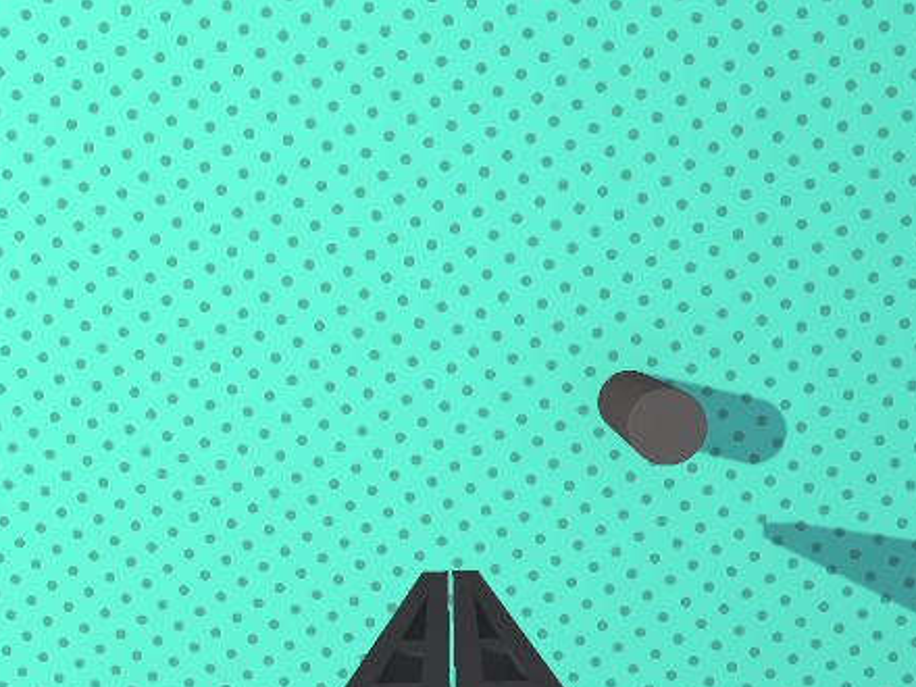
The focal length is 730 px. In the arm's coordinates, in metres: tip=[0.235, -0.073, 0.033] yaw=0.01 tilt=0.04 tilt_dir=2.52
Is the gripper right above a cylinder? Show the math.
Cylinder: pixel (652, 417)
Going straight down, the gripper lands at: (458, 442)
Offset right in the image ~ 0.049 m
Offset up in the image ~ 0.015 m
Image right, in the arm's axes = (cos(yaw), sin(yaw)) = (cos(0.01), sin(0.01)) = (1.000, 0.010)
Image up, in the arm's axes = (-sin(yaw), cos(yaw)) = (-0.010, 1.000)
Move = offset right * image right + offset up * image up = 0.049 * (1.000, 0.010) + 0.015 * (-0.010, 1.000) = (0.049, 0.015) m
Target = tip + move = (0.235, -0.073) + (0.049, 0.015) = (0.284, -0.058) m
Length of the move = sqrt(0.049**2 + 0.015**2) = 0.051 m
Lined up (within 0.02 m)? 0.051 >= 0.02, so no
